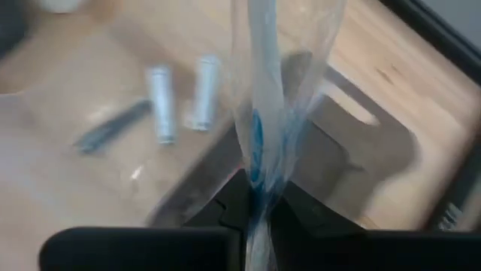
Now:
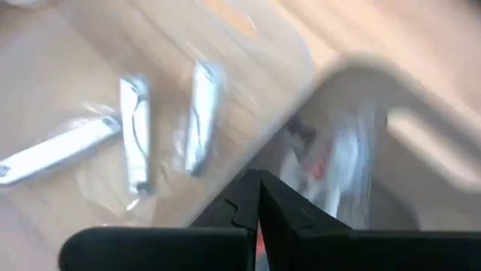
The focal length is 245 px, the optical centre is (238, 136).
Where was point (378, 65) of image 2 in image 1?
[322, 51]
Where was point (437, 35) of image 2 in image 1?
[361, 29]
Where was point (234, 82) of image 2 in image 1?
[223, 65]
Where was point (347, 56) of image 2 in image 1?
[301, 45]
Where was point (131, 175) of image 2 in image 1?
[158, 131]
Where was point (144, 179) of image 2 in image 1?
[168, 133]
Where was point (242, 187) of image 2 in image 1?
on the gripper
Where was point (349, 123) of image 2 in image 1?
[303, 91]
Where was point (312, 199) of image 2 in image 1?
[280, 142]
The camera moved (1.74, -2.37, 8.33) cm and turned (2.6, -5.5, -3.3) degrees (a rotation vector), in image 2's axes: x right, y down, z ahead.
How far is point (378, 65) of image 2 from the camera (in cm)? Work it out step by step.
In image 1: (322, 51)
Lens distortion: small
Without the rotation = (322, 51) rotated by (-2.6, 5.5, 3.3) degrees = (352, 66)
Disparity in x = 352 − 378 = -26 px
Pixels from centre = 352 − 238 = 114 px
Depth = (focal length × move right − pixels from centre × move ahead) / disparity = (245 × 1.74 − 114 × 8.33) / (-26) = (426.3 − 949.62) / (-26) = -523.32 / (-26) = 20.1 cm
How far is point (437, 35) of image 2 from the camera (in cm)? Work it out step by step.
In image 1: (361, 29)
Lens distortion: small
Without the rotation = (361, 29) rotated by (-2.6, 5.5, 3.3) degrees = (395, 45)
Disparity in x = 395 − 437 = -42 px
Pixels from centre = 395 − 238 = 157 px
Depth = (focal length × move right − pixels from centre × move ahead) / disparity = (245 × 1.74 − 157 × 8.33) / (-42) = (426.3 − 1307.81) / (-42) = -881.51 / (-42) = 21.0 cm
